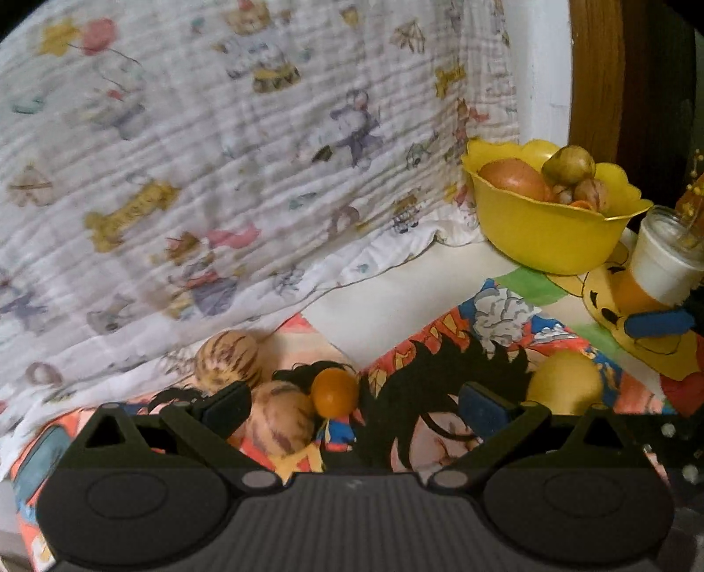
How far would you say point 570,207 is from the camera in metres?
0.206

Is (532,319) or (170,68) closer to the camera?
(170,68)

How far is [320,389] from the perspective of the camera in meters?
0.211

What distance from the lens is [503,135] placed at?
13.90 inches

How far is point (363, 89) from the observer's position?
0.224 metres

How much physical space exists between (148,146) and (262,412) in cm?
18.7

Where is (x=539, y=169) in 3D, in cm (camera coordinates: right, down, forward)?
(24.4, -18.0, 35.5)

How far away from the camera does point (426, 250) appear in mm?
359

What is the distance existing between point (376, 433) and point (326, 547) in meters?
0.179

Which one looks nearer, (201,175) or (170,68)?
(170,68)

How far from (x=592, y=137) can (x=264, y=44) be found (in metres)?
0.419

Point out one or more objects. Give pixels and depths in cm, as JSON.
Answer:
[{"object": "printed white blanket", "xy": [220, 154], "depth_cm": 19.5}, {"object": "striped tan fruit", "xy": [282, 418], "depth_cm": 18.6}, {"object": "small orange fruit", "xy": [335, 392], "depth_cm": 21.1}]

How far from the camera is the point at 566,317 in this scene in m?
0.257

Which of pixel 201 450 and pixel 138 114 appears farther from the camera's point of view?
pixel 138 114

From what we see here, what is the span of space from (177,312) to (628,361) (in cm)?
38.3

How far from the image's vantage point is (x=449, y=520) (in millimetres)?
45

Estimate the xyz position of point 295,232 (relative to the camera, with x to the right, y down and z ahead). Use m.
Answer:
(-0.050, -0.061, 0.267)

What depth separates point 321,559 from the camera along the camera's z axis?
0.036m
